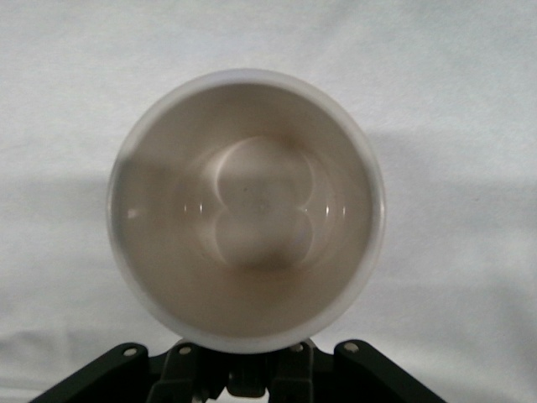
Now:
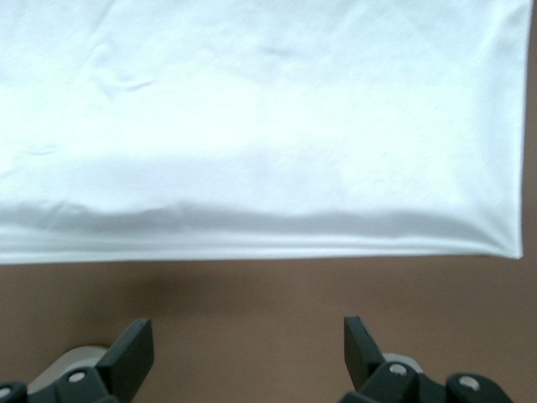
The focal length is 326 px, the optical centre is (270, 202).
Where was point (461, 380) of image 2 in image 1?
on the gripper
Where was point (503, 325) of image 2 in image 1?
out of view
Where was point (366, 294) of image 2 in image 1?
out of view
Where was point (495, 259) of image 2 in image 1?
out of view
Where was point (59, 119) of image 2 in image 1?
out of view
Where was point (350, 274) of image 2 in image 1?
out of view
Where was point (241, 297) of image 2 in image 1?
out of view
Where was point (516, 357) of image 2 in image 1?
out of view
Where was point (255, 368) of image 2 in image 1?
out of view
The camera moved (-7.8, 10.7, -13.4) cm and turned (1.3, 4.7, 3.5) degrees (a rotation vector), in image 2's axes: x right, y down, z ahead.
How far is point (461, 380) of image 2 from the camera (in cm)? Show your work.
Match in image 1: it moves with the camera, so can't triangulate
Depth ≈ 9.7 cm
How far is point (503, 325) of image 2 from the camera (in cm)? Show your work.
Match in image 1: out of view, so can't triangulate
Depth ≈ 35.2 cm
